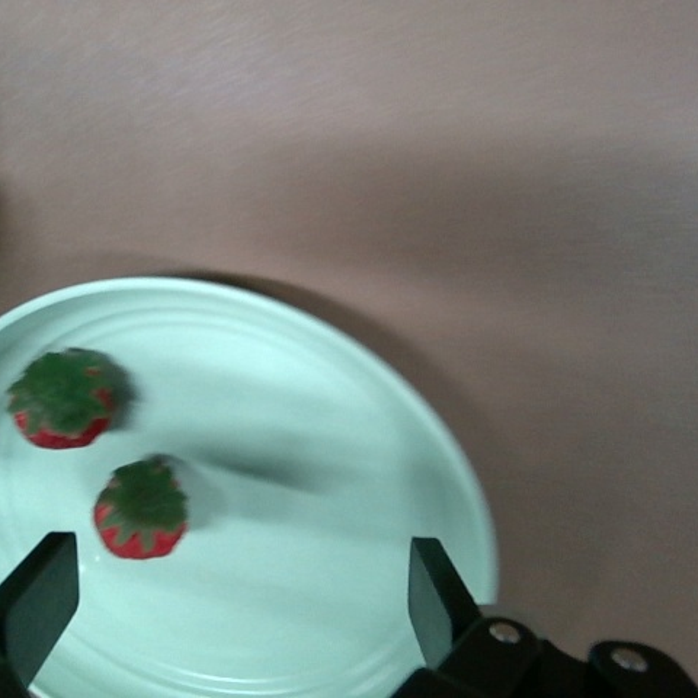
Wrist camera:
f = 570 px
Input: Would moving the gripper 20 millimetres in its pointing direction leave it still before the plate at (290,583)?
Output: Yep
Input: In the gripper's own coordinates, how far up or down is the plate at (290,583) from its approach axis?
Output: 28 millimetres down
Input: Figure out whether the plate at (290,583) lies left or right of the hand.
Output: Right
